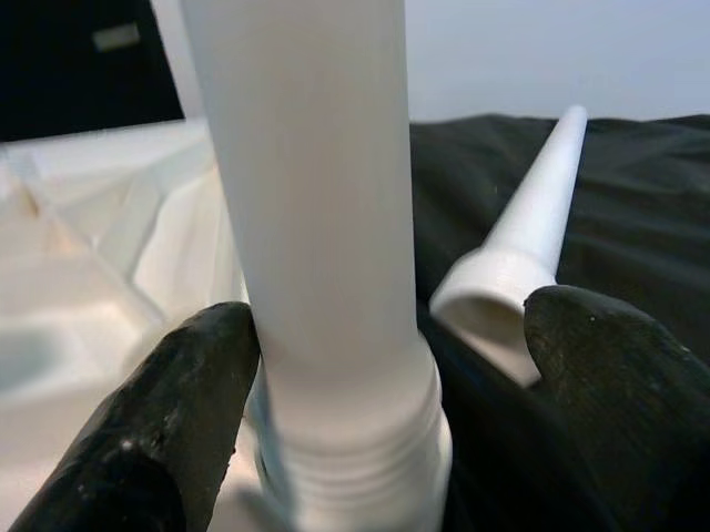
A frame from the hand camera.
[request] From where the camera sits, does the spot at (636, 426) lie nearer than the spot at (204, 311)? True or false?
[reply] true
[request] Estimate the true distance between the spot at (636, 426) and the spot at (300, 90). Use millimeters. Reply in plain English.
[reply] Close to 69 millimeters.
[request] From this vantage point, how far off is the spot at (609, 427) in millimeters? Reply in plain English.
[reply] I'd say 69 millimeters.
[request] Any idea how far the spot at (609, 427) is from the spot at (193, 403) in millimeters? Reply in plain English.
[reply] Looks like 64 millimeters.
